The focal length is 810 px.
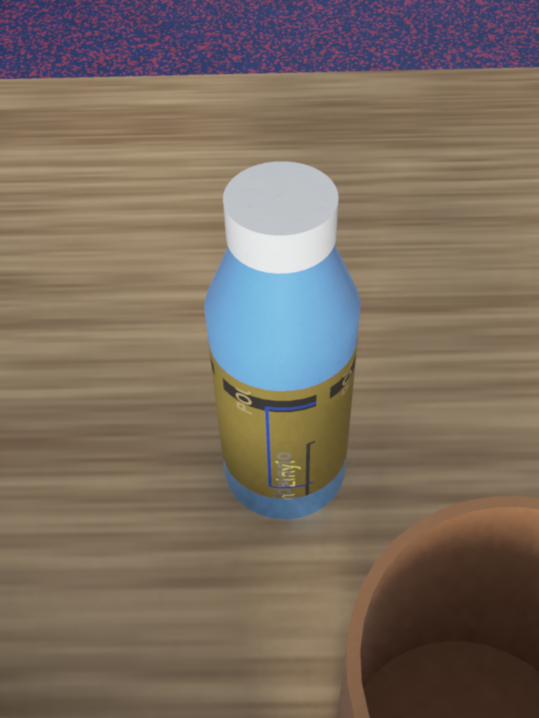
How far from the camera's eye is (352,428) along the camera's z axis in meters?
0.321

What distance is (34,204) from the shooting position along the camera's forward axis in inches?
16.28

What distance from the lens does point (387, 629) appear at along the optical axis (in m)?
0.229

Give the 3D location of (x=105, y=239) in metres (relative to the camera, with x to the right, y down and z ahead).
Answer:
(-0.080, -0.059, 0.395)

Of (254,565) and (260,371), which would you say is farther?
(254,565)

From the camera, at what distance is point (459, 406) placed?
0.326 meters

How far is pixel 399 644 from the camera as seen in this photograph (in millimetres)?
250

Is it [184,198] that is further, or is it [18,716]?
[184,198]

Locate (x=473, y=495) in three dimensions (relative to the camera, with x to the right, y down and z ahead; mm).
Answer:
(76, 51, 300)

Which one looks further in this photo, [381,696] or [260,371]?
[381,696]

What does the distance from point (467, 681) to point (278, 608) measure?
0.212 ft

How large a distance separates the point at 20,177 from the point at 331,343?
266 millimetres

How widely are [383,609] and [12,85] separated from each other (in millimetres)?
403

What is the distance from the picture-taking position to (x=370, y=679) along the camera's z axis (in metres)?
0.255

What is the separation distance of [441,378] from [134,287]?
145 millimetres

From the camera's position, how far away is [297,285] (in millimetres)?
215

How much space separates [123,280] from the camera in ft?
1.237
